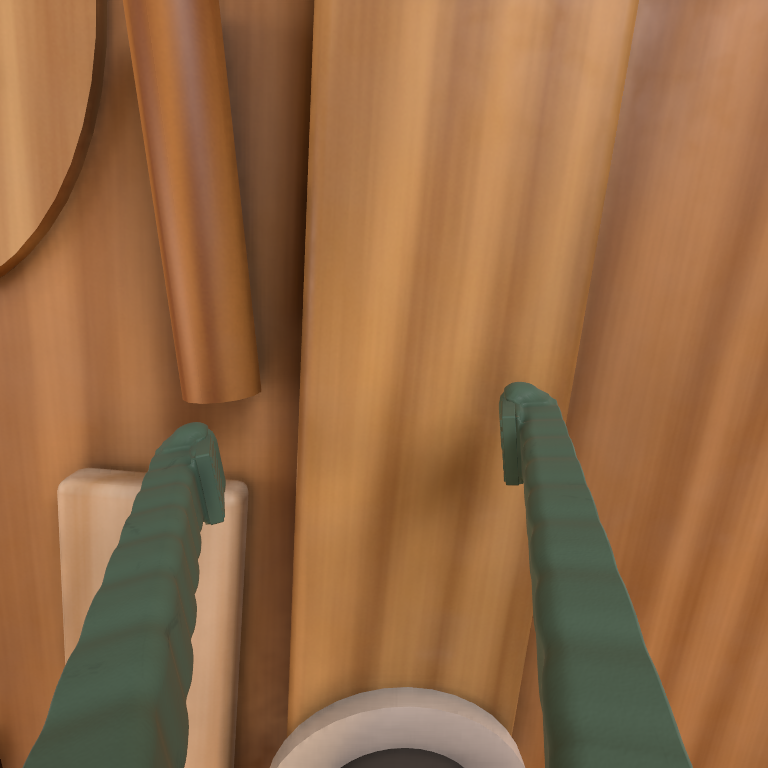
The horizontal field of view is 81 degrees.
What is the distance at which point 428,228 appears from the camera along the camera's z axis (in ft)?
0.77

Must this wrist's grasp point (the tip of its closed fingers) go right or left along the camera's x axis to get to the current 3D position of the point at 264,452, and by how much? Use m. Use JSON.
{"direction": "left", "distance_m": 0.067}

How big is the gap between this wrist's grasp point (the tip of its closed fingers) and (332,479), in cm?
4.5

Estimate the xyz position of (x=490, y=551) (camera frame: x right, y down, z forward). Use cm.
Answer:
(6.6, 10.4, 27.8)

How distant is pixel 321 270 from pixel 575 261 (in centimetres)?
13.7

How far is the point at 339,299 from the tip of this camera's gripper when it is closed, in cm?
7.5

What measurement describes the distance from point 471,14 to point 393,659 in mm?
367

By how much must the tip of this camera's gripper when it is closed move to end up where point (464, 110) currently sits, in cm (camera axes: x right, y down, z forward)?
(5.2, -16.4, -0.9)

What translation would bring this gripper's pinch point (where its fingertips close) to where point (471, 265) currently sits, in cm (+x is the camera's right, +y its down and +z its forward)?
(5.8, -9.2, 0.7)

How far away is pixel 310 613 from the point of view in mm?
282

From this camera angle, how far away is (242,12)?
0.24 m

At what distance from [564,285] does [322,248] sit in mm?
132

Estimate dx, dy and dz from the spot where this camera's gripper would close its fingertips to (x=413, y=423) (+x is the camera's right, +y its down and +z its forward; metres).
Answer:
(0.029, -0.006, 0.025)

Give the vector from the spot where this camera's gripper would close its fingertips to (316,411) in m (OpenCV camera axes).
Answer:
(-0.027, -0.013, 0.021)

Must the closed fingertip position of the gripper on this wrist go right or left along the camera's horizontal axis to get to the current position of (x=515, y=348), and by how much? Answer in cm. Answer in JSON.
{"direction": "right", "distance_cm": 8.5}

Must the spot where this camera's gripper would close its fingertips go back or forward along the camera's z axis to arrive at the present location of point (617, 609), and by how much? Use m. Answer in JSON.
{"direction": "back", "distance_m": 0.149}

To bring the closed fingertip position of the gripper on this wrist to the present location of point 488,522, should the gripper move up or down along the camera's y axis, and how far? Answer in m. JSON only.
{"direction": "down", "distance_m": 0.056}

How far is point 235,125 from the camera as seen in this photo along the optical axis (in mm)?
250

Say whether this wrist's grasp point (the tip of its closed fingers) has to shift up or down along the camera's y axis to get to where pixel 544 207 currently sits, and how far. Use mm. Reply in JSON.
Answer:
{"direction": "up", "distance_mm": 121}

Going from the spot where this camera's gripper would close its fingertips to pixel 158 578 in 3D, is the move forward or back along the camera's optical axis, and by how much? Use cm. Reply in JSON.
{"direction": "back", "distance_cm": 12.2}
